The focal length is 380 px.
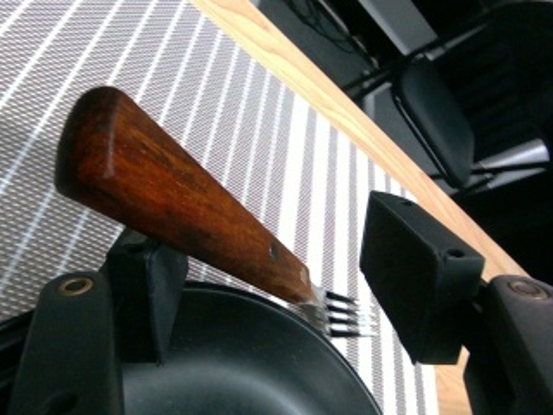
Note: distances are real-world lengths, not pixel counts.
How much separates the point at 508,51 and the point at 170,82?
948 millimetres

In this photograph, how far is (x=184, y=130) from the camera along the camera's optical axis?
16.6 centimetres

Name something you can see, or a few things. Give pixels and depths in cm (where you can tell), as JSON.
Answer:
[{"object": "wood-handled fork", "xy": [177, 203]}, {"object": "black pan", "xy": [239, 363], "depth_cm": 13.1}]

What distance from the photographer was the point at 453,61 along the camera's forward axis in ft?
5.798

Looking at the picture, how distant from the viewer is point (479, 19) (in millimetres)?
871

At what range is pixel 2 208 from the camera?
0.342 ft

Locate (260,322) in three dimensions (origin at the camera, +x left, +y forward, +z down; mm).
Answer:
(6, 134, 41)

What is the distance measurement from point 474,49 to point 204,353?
6.464ft

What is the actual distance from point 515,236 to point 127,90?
151.6 centimetres

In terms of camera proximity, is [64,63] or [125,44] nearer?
[64,63]

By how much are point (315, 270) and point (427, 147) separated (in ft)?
3.045

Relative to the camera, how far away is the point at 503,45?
876 mm

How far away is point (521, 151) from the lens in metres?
2.135

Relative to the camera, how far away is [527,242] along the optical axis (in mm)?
1346

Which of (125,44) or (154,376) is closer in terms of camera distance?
(154,376)

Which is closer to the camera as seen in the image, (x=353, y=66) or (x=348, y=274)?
(x=348, y=274)

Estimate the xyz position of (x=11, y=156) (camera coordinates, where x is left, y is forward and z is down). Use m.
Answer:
(0.084, 0.111, -0.016)

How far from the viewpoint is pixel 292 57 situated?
26.2 centimetres
